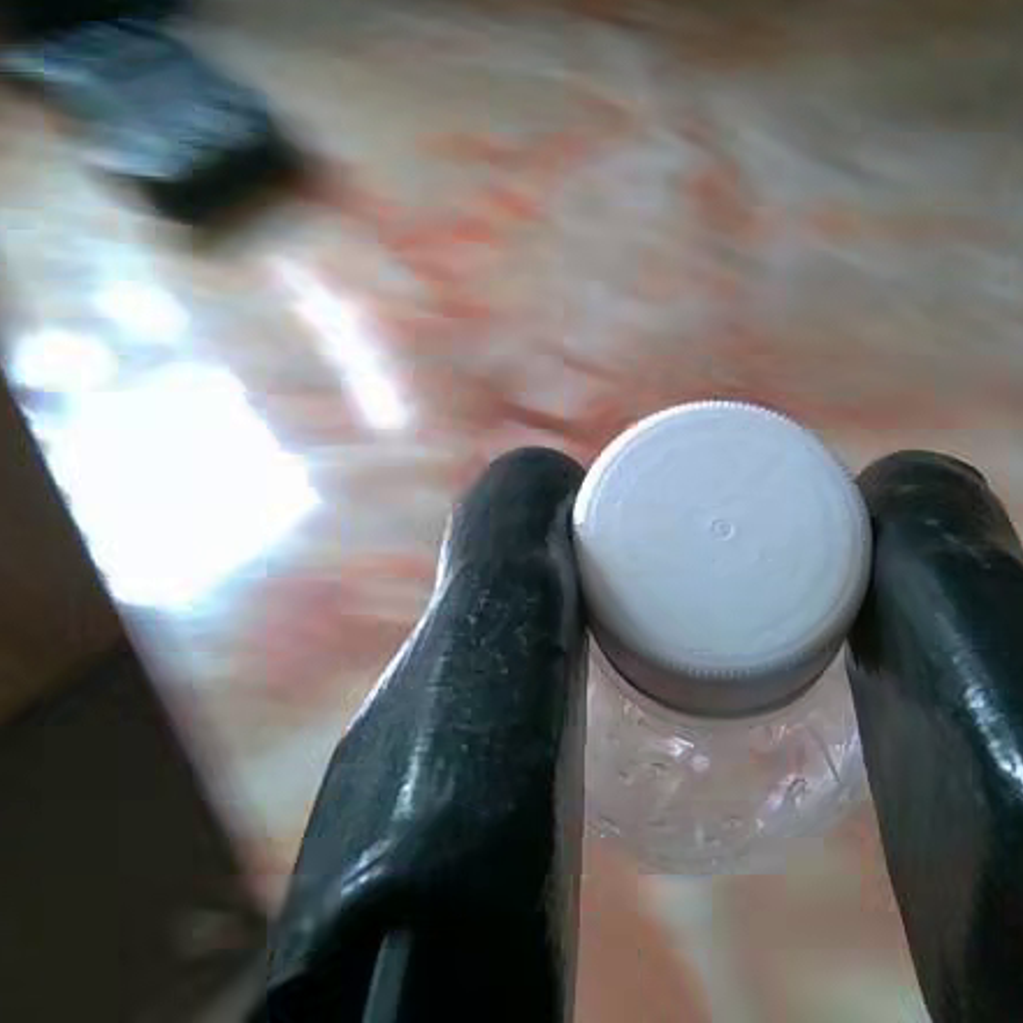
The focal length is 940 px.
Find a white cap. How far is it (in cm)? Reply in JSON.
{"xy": [722, 525], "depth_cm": 9.0}
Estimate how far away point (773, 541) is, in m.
0.089
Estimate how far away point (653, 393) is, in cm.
35.6
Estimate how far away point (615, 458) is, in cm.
9.5
